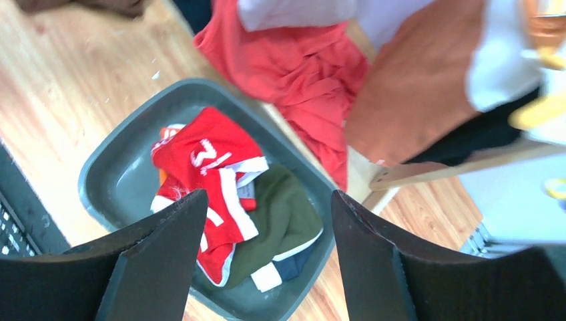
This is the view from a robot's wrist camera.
[INFO] viewer distance to point <458, 61>: 26.1 centimetres
[INFO] viewer distance to point <115, 275>: 6.6 centimetres
[INFO] viewer distance to point <60, 77>: 42.9 centimetres
[INFO] viewer distance to point <25, 236>: 37.6 centimetres
[INFO] viewer distance to point <375, 20>: 65.2 centimetres
[INFO] viewer distance to point <67, 41>: 44.4 centimetres
[INFO] point <247, 225> distance to camera: 37.2 centimetres
